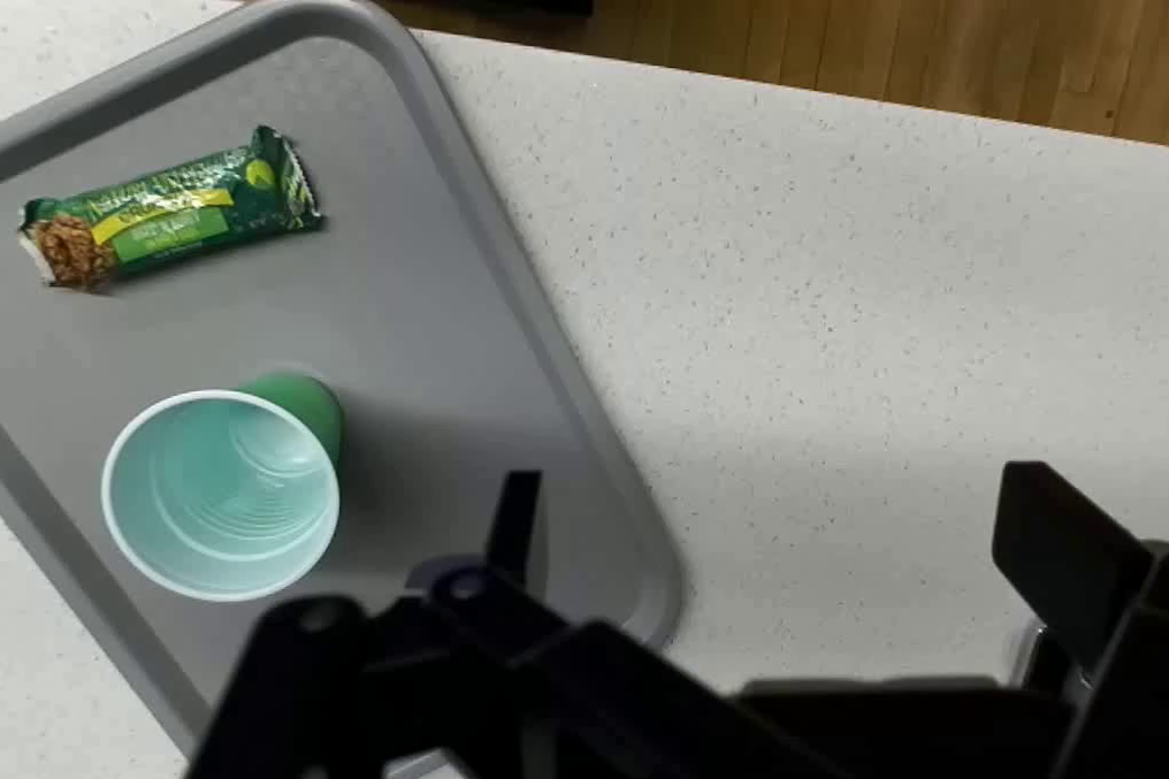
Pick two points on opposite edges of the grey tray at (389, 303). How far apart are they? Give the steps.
Real span ≈ 29.7 cm
Edge pixels: (22, 539), (534, 278)
Span in the image = √((534 - 22)² + (539 - 278)²) = 575 px
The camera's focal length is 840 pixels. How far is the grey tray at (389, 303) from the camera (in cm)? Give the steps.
Distance = focal length · real span / span in the image = 840 · 29.7 / 575 = 43.4 cm
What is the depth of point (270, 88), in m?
0.421
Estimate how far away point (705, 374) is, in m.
0.489
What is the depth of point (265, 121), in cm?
42.4
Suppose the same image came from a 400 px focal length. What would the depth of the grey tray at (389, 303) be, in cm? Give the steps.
Distance = focal length · real span / span in the image = 400 · 29.7 / 575 = 20.7 cm
